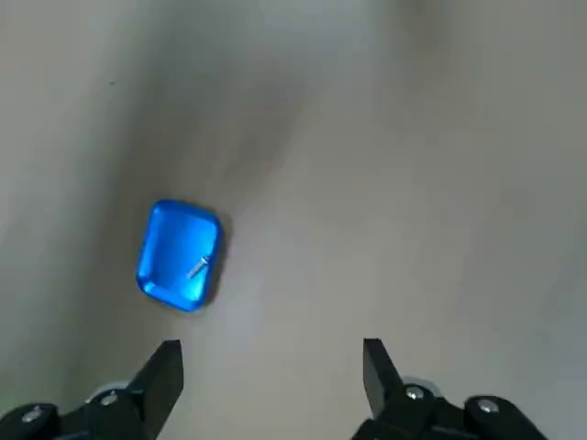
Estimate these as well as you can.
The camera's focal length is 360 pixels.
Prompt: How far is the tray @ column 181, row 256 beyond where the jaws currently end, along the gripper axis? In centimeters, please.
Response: about 22.3 cm

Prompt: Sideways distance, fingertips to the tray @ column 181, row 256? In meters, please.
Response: left: 0.113 m

